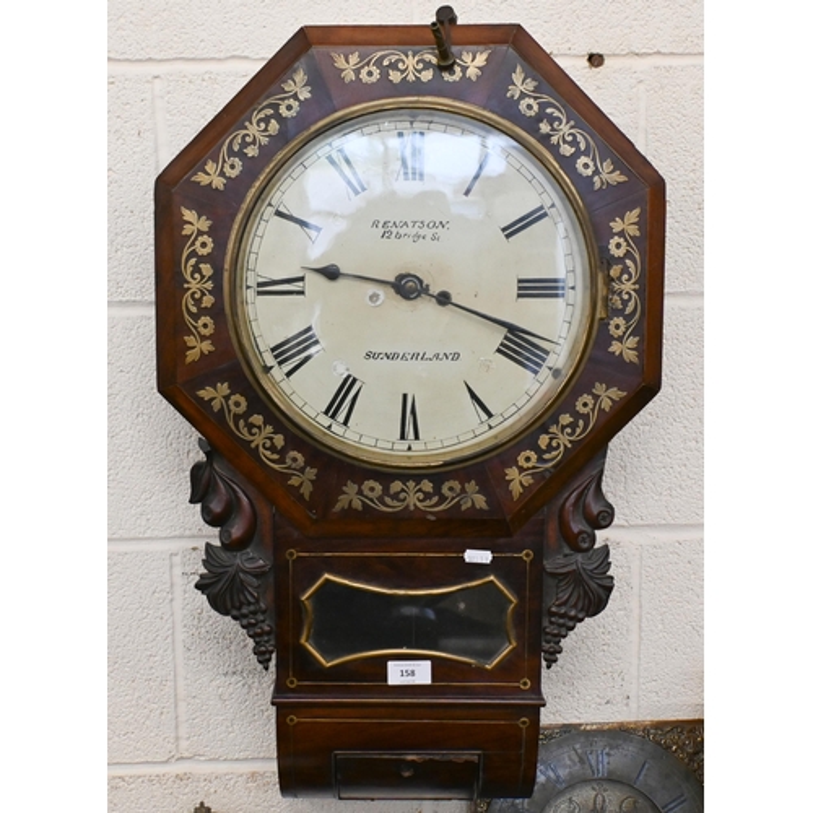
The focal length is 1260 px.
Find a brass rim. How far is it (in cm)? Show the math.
Position in the image: (306, 421)
Opposite edges: (339, 454), (475, 106)
Apparent span = √((475 − 339)² + (454 − 106)²) = 374 px
Actual span ≈ 35.1 cm
Distance from the camera = focal length × actual span / apparent span = 1260 × 35.1 / 374 = 118.3 cm
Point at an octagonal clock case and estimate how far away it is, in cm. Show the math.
Position in the image: (410, 384)
Opposite edges: (404, 794), (410, 26)
Apparent span = √((410 − 404)² + (794 − 26)²) = 768 px
Actual span ≈ 72.2 cm
Distance from the camera = focal length × actual span / apparent span = 1260 × 72.2 / 768 = 118.5 cm
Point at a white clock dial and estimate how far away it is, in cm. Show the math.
Position in the image: (413, 286)
Opposite edges: (234, 319), (592, 254)
Apparent span = √((592 − 234)² + (319 − 254)²) = 364 px
Actual span ≈ 34.1 cm
Distance from the camera = focal length × actual span / apparent span = 1260 × 34.1 / 364 = 118.0 cm
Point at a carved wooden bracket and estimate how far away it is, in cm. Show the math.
Position in the image: (233, 556)
Opposite edges: (204, 441), (265, 669)
Apparent span = √((265 − 204)² + (669 − 441)²) = 236 px
Actual span ≈ 22.7 cm
Distance from the camera = focal length × actual span / apparent span = 1260 × 22.7 / 236 = 121.2 cm
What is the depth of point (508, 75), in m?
1.168
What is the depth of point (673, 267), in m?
1.315
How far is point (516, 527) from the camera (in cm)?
119.5
